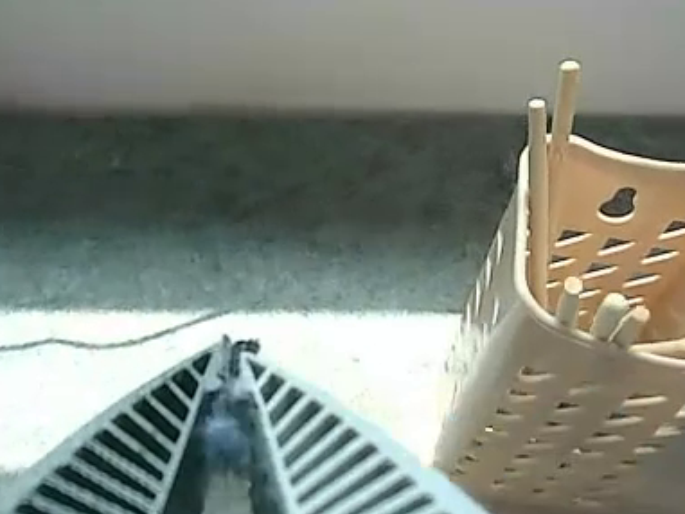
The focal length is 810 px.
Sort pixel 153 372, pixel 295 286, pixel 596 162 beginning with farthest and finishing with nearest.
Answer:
pixel 295 286
pixel 153 372
pixel 596 162

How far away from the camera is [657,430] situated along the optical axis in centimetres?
26.5

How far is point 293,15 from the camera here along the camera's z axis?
1.357ft

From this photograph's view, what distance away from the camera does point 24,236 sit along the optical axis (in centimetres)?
40.7

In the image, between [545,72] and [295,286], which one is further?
[545,72]

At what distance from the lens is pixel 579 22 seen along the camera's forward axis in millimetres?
434

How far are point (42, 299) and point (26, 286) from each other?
0.01 m

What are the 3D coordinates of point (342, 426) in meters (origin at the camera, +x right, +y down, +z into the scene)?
(0.000, 0.023, 0.109)

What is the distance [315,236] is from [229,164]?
67 mm

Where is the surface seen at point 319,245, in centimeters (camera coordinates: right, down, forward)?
(-1.2, -0.6, 42.4)

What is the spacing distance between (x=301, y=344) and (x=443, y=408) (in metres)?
0.07

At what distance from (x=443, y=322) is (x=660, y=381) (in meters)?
0.17

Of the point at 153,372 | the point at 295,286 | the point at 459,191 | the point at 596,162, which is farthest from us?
the point at 459,191

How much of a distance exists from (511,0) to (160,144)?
0.20 meters

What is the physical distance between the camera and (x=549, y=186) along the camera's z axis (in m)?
0.28

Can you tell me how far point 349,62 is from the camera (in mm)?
444

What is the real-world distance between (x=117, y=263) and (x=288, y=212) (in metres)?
0.09

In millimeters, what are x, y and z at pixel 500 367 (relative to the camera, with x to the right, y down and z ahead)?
(49, 34, 259)

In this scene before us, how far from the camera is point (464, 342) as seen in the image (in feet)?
1.08

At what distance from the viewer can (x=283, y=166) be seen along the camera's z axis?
45.1cm

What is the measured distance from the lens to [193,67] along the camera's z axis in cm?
43.8

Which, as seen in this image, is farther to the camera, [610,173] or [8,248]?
[8,248]

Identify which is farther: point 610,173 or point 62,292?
point 62,292
